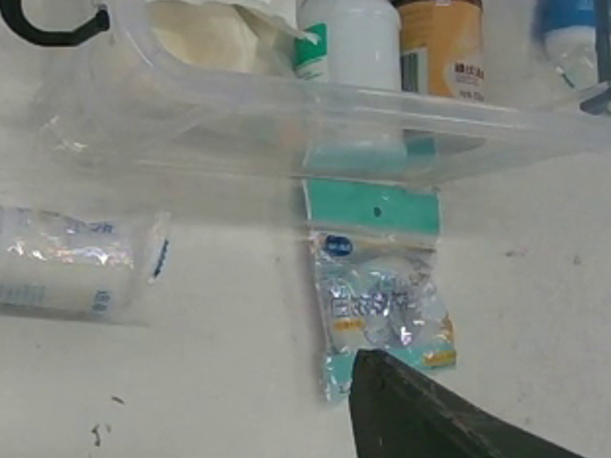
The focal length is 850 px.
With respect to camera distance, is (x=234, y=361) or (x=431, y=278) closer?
(x=234, y=361)

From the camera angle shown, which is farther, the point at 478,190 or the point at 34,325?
the point at 478,190

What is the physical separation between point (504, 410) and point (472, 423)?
340 mm

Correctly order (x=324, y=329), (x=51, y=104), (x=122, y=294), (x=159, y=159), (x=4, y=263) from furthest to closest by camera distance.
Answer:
(x=324, y=329) → (x=159, y=159) → (x=51, y=104) → (x=122, y=294) → (x=4, y=263)

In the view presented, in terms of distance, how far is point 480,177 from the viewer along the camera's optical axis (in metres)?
0.444

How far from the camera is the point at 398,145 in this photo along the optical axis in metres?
0.359

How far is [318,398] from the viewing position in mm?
380

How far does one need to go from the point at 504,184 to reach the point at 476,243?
3.6 centimetres

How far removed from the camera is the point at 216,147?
366 mm

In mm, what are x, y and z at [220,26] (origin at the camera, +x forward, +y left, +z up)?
(323, 33, 76)

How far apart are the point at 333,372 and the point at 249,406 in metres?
0.041

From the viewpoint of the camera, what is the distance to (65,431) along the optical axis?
0.320 m

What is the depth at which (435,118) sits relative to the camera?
28.1 centimetres

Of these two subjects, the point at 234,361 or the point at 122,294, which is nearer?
the point at 122,294

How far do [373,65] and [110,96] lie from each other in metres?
0.120

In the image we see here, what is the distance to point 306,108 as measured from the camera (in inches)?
10.13

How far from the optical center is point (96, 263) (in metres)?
0.305

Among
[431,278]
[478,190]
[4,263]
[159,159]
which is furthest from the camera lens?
[478,190]

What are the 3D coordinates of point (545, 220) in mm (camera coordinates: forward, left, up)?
(462, -119, 4)

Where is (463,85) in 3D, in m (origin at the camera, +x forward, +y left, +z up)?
(0.385, -0.065, 0.061)

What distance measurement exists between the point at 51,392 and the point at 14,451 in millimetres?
27

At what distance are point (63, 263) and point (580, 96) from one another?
218 mm

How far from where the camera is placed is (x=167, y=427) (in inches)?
13.47
